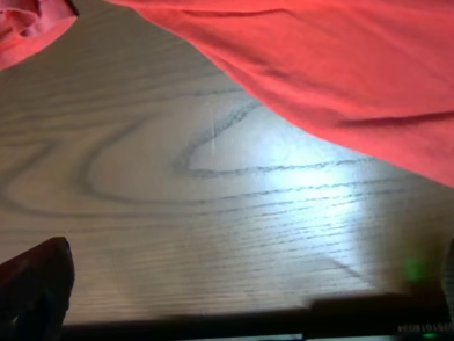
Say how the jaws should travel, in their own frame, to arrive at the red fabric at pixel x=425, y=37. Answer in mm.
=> 104 mm right, 27 mm up and 163 mm forward
